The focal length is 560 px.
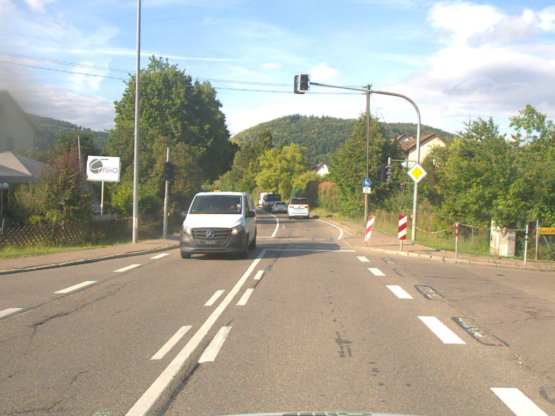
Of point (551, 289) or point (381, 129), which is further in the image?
point (381, 129)

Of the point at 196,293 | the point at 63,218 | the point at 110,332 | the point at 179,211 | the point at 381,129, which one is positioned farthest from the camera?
the point at 381,129

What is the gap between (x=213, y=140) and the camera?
67146 millimetres

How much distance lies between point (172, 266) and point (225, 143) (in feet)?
172

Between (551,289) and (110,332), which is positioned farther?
(551,289)

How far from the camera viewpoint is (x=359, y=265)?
14252 millimetres

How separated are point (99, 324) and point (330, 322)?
9.82ft

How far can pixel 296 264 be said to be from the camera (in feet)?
46.9

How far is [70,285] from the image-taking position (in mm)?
11122

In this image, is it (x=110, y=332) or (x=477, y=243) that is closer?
(x=110, y=332)

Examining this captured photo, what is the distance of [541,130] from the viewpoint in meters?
19.5

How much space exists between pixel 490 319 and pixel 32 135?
48.2m

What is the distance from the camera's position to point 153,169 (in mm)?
39487

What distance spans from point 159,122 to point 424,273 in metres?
51.5

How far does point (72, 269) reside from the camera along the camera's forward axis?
13.9 m

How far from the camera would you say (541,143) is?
1977 cm

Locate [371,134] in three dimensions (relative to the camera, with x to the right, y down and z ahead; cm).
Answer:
(752, -562, 4462)

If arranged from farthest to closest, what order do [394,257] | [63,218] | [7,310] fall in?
1. [63,218]
2. [394,257]
3. [7,310]

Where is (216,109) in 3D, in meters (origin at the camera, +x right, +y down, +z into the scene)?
(-6.82, -10.63, 63.50)

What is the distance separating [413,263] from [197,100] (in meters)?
51.0

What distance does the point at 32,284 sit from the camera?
37.6 ft

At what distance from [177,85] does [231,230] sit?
1947 inches

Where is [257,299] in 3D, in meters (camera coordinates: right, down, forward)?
(-0.32, 1.41, 9.06)
